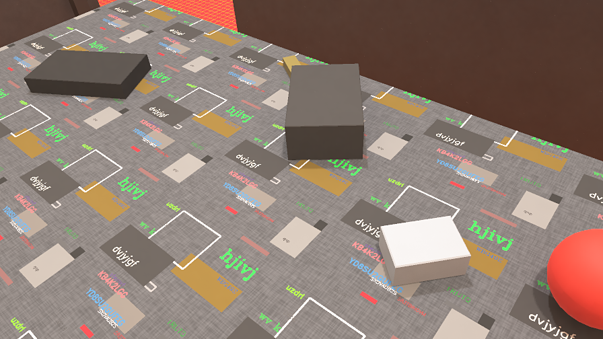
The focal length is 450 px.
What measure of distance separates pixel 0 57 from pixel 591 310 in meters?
0.971

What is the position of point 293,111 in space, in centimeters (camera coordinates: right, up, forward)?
(-1.0, 7.2, 56.4)

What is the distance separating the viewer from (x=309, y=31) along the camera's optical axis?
45.62 inches

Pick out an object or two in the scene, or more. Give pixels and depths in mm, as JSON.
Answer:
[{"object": "box", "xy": [324, 113], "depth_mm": 558}, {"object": "block", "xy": [423, 250], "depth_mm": 427}]

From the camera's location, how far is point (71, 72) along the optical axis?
723mm

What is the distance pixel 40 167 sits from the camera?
598 millimetres

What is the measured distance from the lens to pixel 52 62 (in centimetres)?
75.2

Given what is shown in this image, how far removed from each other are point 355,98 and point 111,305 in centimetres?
36.3

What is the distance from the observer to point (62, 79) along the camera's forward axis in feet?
2.327

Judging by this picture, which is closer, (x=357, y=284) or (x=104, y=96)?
(x=357, y=284)

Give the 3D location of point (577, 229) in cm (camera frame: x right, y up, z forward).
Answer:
(28.8, -6.3, 47.4)

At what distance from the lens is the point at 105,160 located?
0.601 metres

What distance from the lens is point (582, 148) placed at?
870 mm

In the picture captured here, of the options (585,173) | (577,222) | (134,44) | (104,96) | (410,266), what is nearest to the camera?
(410,266)

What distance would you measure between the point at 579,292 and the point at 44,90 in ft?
2.514

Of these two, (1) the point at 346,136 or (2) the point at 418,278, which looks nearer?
(2) the point at 418,278

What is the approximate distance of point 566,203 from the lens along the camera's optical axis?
1.643 feet

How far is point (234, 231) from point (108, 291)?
0.454 feet
